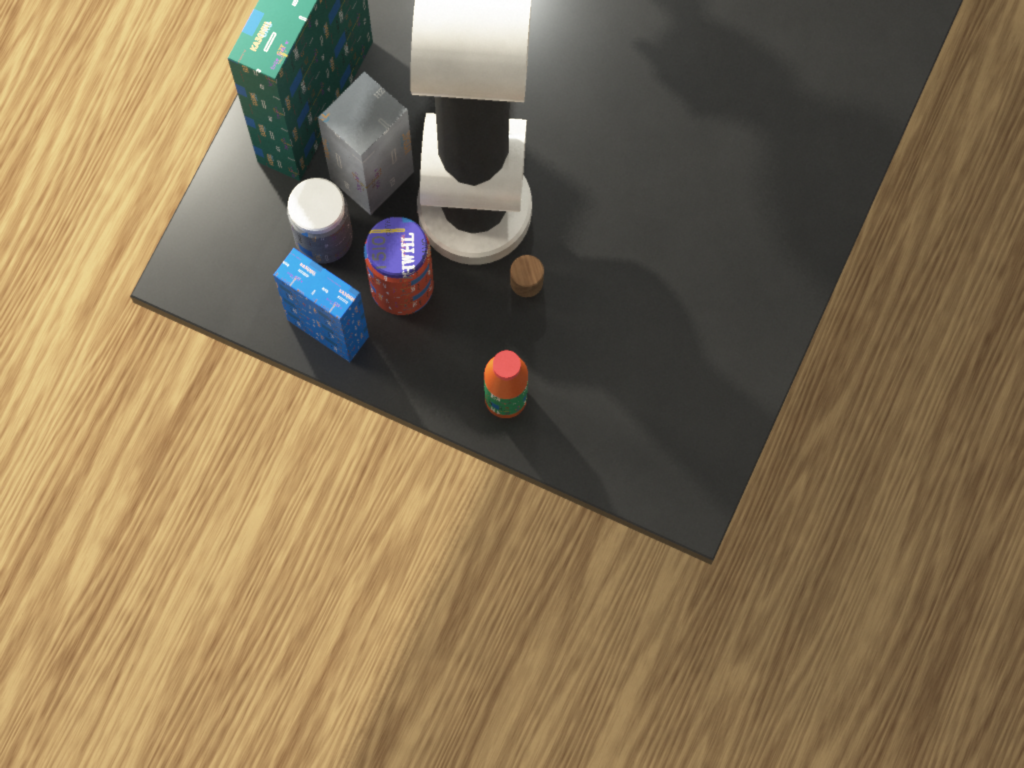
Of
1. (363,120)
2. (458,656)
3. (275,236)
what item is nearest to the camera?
(363,120)

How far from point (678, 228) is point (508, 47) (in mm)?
554

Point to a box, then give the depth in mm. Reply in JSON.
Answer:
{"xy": [367, 142], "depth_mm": 2452}

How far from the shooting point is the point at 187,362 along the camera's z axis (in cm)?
345.1

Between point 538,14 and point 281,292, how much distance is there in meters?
0.493

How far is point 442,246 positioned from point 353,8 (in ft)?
0.942

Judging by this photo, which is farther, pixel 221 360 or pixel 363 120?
pixel 221 360

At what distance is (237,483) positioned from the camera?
11.168ft

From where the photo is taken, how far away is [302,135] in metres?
2.563

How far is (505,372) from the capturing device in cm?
243.9

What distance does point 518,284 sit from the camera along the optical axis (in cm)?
257.5

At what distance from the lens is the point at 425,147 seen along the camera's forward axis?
243.5 cm

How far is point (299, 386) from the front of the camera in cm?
344.3

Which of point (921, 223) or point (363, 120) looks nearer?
point (363, 120)

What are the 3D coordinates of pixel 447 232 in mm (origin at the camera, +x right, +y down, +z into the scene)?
(-74, -174, 2598)

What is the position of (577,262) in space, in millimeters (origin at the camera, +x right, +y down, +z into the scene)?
(76, -141, 2626)

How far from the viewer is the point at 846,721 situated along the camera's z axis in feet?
10.894

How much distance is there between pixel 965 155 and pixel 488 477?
2.980ft
